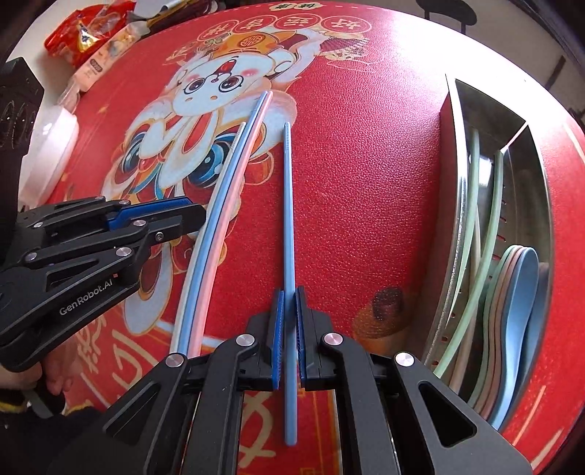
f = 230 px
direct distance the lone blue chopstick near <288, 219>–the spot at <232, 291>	5.7 centimetres.
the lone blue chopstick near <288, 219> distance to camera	13.7 centimetres.
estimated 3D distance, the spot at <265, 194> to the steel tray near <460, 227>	11.8 centimetres.
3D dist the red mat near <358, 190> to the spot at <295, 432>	16.1 centimetres.
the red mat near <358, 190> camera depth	13.8 centimetres.
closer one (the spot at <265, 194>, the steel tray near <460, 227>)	The steel tray near <460, 227>.
